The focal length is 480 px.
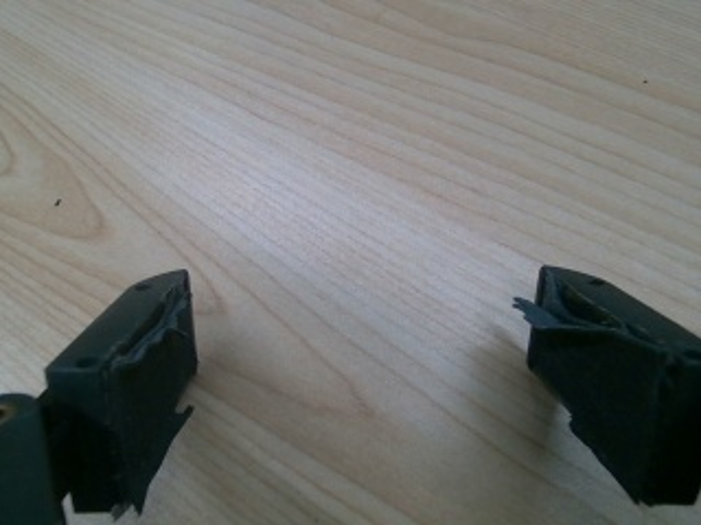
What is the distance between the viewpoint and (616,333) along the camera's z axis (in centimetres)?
7.0

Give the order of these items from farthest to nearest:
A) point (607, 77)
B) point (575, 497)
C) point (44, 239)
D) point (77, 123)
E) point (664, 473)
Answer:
point (607, 77), point (77, 123), point (44, 239), point (575, 497), point (664, 473)

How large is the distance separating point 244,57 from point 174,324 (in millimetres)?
110

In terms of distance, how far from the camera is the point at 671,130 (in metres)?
0.146

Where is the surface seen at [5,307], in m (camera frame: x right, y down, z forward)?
(-0.080, 0.010, 0.106)

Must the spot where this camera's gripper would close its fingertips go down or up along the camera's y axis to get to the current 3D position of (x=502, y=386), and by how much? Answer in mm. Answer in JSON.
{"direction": "down", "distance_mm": 20}

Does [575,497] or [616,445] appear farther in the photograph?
[575,497]

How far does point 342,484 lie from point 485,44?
0.144 meters

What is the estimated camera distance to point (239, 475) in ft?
0.299

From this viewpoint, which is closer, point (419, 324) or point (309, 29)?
point (419, 324)

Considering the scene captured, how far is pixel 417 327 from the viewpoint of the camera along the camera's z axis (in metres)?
0.110

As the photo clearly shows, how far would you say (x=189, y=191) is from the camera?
4.95 inches

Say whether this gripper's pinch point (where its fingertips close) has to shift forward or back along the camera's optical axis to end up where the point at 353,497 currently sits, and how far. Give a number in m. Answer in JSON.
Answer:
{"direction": "back", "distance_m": 0.022}

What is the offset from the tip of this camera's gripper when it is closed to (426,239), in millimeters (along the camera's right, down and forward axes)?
(17, -12, 10)

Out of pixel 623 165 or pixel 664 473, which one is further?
pixel 623 165

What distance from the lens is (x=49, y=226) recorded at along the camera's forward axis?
118 millimetres

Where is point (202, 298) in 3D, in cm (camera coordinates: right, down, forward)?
(-3.5, 0.9, 11.1)

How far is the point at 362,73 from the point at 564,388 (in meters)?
0.112

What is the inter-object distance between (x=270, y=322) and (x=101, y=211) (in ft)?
0.184

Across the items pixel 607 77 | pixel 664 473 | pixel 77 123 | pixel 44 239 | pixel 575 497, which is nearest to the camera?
pixel 664 473

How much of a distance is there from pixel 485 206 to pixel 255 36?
97mm

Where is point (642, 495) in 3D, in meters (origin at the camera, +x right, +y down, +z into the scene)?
(0.040, 0.032, 0.067)

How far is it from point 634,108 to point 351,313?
112 millimetres

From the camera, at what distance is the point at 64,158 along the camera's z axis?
0.424ft

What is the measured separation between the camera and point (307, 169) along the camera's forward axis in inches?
5.18

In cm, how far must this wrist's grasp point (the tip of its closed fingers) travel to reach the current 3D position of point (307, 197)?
3.1

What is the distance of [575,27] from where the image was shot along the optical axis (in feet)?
0.554
